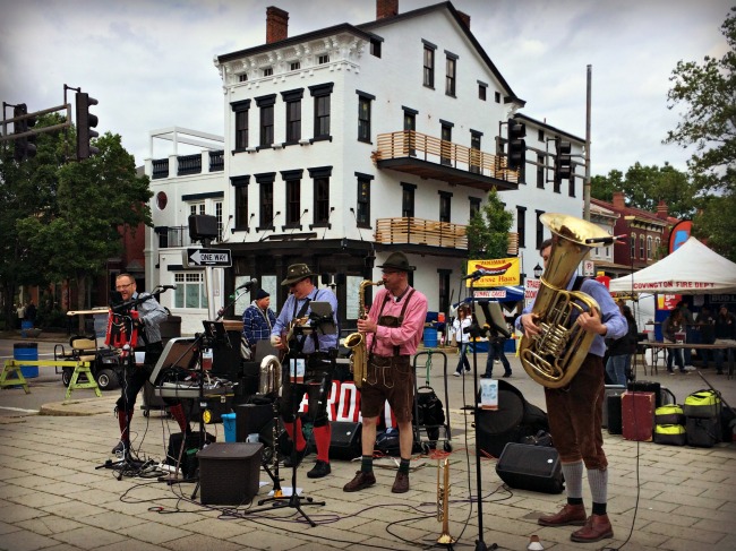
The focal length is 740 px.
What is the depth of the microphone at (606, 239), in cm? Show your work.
Edges: (585, 242), (626, 238)
Real span across the line of sight ≈ 28.6 cm
Span in pixels = √((626 − 585)² + (242 − 238)²) = 41 px
Depth = focal length × real span ÷ span in pixels = 740 × 28.6 ÷ 41 = 516.2 cm
